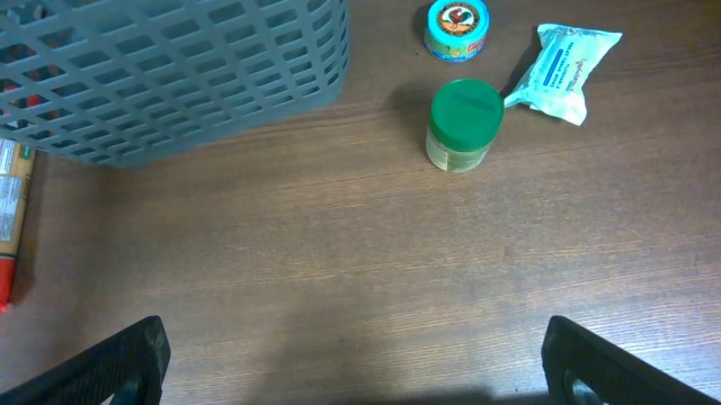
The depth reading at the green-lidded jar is 0.339 metres.
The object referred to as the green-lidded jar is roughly 0.094 metres long.
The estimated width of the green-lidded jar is 0.062 metres.
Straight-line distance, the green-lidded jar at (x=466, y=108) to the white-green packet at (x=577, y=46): 0.177 metres.
